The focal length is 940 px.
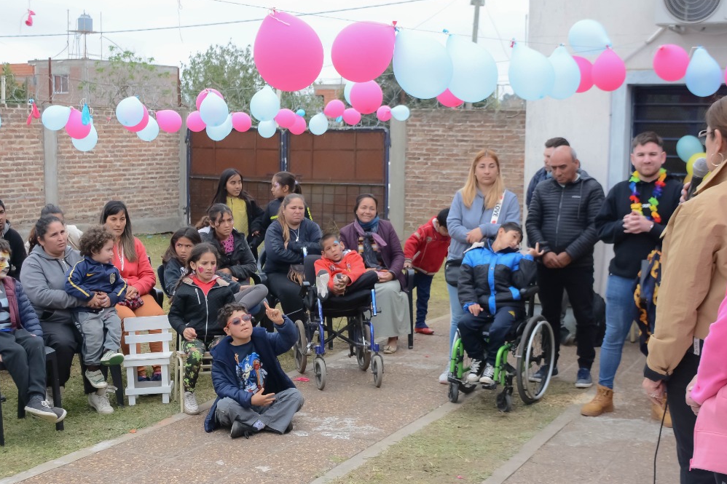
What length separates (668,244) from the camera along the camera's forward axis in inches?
140

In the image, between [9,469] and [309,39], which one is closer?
[9,469]

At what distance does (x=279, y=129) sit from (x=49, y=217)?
10550mm

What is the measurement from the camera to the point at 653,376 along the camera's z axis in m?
3.58

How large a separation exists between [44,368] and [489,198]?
3.87 m

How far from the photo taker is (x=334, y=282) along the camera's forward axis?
803 cm

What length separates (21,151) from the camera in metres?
16.9

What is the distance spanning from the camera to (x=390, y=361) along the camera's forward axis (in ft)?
29.0

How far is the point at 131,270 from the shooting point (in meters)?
7.92

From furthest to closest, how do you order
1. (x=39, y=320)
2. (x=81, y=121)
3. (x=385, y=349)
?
(x=81, y=121) > (x=385, y=349) > (x=39, y=320)

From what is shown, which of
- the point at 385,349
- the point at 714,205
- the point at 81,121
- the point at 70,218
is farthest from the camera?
the point at 70,218

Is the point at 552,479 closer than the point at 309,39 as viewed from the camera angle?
Yes

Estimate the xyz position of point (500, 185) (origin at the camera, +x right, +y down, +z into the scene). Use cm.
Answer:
(118, -48, 814)

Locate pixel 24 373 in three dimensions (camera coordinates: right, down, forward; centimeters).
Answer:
(-232, 90, 635)

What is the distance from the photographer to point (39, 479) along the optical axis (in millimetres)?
5558

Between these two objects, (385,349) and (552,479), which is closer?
(552,479)

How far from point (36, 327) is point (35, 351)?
274mm

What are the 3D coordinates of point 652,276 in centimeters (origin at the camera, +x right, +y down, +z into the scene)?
(182, 22, 598)

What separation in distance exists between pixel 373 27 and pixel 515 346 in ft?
9.15

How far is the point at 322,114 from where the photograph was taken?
14554 mm

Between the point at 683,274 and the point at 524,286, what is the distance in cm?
381

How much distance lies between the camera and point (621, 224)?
695 cm

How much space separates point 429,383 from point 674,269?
4.76 meters
